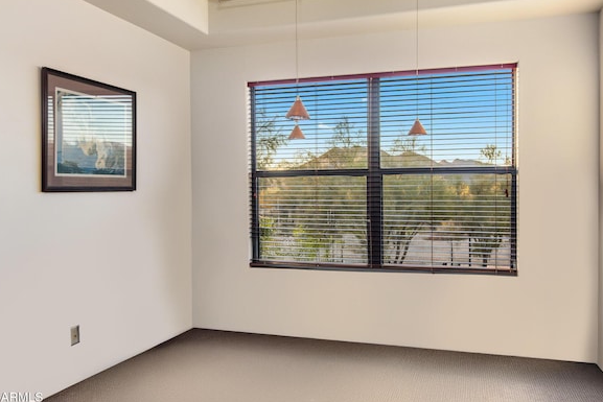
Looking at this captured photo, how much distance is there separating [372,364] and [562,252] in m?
1.59

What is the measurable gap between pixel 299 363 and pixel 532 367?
1.65 meters

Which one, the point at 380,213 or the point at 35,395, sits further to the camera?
the point at 380,213

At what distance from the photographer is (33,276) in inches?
120

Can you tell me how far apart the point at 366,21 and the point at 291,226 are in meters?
1.76

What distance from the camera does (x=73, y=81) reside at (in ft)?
10.8

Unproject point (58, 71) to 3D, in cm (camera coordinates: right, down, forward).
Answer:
(-150, -80, 317)

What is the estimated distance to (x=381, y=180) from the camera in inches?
165

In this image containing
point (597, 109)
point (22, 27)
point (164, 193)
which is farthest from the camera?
point (164, 193)

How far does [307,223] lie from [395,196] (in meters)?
0.78

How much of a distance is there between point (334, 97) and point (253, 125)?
759 mm

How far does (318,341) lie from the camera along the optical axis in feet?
13.9

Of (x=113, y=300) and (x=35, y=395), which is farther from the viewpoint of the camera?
(x=113, y=300)

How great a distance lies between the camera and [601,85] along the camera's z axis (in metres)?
3.56

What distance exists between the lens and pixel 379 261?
4.19m

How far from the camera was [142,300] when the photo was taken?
4.03m

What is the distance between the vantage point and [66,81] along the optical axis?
3.24 metres

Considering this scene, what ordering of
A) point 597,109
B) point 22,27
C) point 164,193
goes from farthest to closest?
point 164,193
point 597,109
point 22,27

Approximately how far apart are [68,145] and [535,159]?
323cm

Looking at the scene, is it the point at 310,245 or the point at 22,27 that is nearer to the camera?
the point at 22,27

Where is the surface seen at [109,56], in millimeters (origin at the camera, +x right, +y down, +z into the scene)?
(-1364, -1023, 3647)

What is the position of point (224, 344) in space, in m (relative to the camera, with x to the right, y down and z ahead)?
(-0.63, 1.17, 4.21)

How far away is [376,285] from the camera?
13.6 ft
